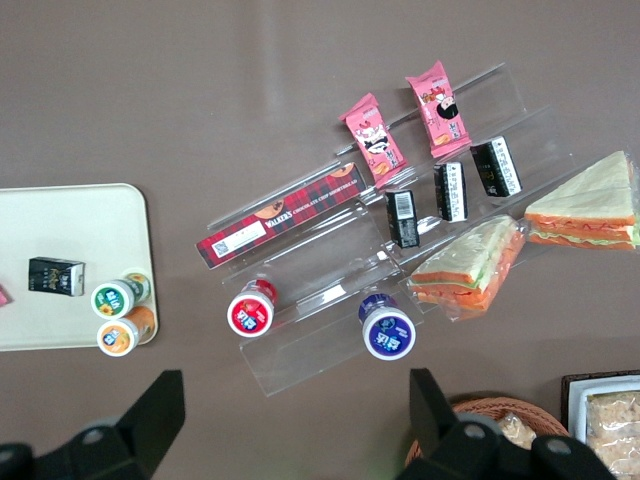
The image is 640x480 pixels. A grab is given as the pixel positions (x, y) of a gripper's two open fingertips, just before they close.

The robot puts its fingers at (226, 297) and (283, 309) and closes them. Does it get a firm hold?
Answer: Yes

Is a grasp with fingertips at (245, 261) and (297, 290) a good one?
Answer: No

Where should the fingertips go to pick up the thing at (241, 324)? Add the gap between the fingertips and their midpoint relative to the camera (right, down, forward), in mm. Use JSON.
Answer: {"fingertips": [[227, 294], [280, 321]], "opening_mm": 76, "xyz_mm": [-91, 87, 496]}

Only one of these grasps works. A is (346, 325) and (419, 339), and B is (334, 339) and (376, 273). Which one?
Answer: A

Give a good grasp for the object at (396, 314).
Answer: [[355, 340], [415, 311]]

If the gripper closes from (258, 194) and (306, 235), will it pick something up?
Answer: Yes

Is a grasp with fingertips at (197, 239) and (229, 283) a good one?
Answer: No

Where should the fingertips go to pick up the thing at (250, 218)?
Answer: [[271, 194], [292, 234]]

